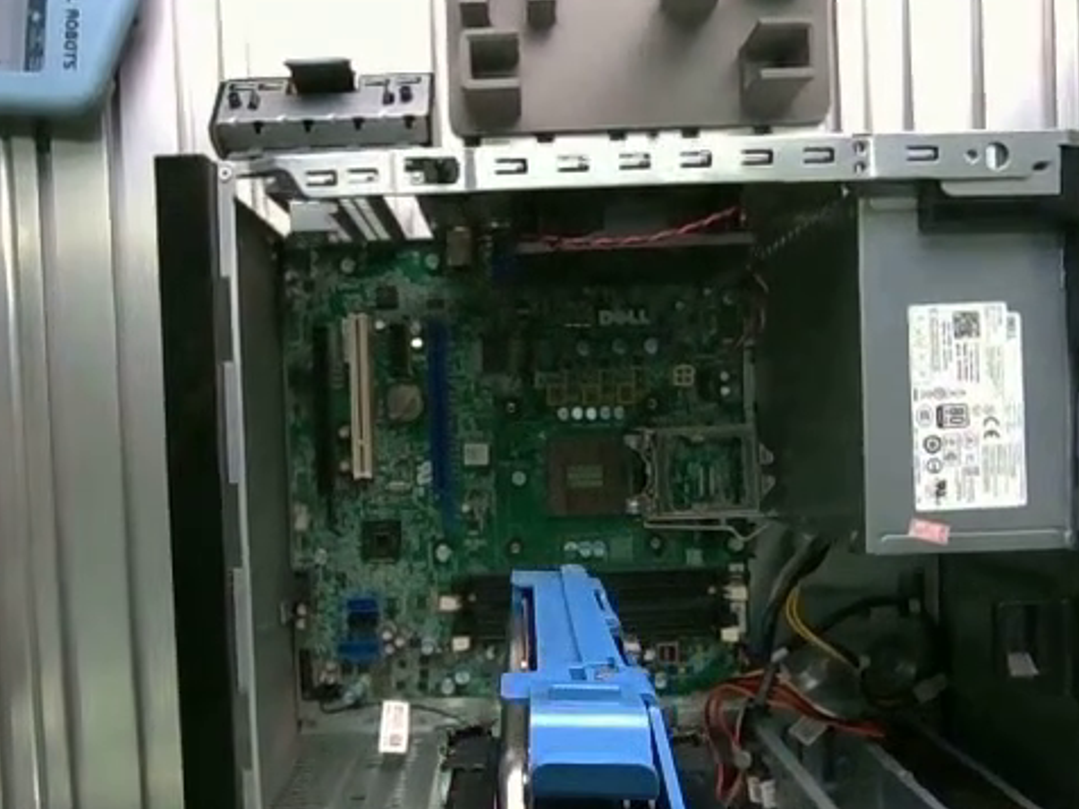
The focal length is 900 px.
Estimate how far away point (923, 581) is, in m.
0.49
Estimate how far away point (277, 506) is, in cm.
46.8
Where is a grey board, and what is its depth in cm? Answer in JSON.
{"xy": [613, 64], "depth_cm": 48.2}
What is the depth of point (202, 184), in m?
0.32
